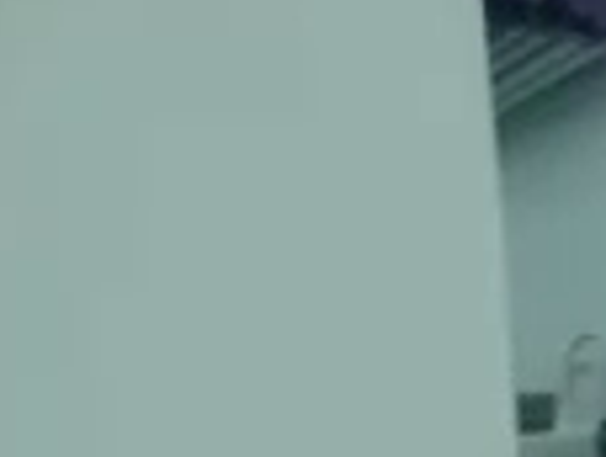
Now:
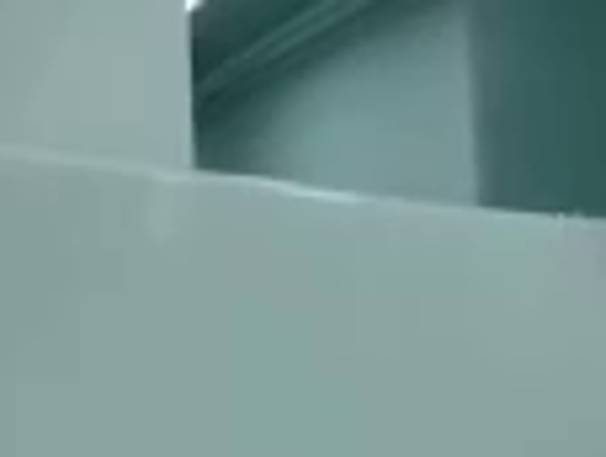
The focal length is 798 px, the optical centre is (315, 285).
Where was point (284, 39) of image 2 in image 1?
hidden
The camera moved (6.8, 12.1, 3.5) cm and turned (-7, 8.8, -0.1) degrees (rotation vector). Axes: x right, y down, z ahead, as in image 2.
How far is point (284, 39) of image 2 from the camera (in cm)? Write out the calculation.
In image 1: hidden, so can't triangulate
Depth: about 80.1 cm
